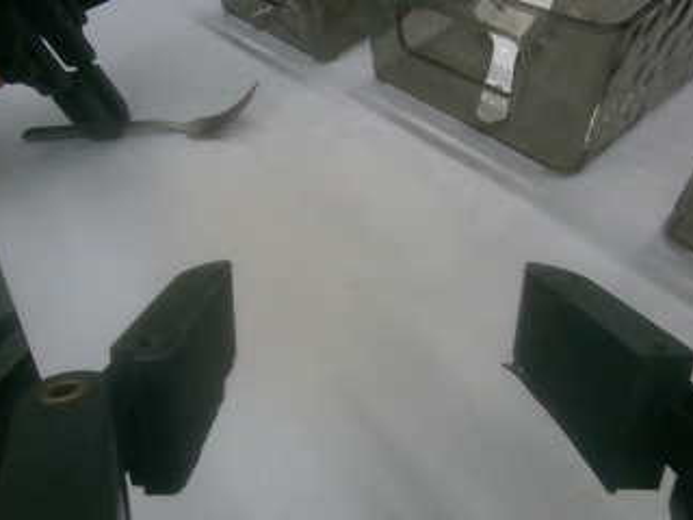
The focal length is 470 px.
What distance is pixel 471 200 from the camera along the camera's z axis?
0.785 ft

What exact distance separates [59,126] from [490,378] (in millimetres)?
332

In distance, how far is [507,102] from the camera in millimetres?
236

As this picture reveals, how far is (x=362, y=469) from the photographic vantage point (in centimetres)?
16.9

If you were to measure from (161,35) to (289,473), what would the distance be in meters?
0.38

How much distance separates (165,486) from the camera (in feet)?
0.23

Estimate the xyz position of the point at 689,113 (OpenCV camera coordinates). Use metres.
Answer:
(0.182, -0.078, 0.254)

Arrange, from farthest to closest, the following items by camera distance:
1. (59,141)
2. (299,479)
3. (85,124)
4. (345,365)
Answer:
(59,141) > (85,124) > (345,365) > (299,479)

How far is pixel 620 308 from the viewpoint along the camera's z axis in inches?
3.17

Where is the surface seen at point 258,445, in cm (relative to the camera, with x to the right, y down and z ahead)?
(-3.4, 7.1, 17.9)

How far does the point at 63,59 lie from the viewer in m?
0.29

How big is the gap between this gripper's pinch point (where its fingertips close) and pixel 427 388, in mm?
87

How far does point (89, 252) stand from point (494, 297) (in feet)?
0.70

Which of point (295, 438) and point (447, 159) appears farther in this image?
point (447, 159)

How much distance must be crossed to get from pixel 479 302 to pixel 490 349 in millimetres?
22

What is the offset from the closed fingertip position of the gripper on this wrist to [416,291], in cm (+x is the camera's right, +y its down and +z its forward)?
(2.6, 0.7, 9.9)

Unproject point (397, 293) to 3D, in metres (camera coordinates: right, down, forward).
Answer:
(0.023, 0.015, 0.212)

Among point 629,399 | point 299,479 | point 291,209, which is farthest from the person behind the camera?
point 291,209

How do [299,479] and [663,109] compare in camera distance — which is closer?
[299,479]

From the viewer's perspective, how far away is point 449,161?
25.9 centimetres

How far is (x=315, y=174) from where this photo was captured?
0.27m

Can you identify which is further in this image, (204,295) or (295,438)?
(295,438)

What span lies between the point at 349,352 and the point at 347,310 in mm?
20

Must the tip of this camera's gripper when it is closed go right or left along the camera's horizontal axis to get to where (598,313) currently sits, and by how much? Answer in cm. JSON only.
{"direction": "right", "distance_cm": 3.6}

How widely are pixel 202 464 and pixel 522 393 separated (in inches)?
4.90

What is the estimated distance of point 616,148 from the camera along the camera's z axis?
247mm

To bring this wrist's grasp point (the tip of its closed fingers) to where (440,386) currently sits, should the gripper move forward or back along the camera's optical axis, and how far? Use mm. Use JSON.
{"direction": "forward", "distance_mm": 71}
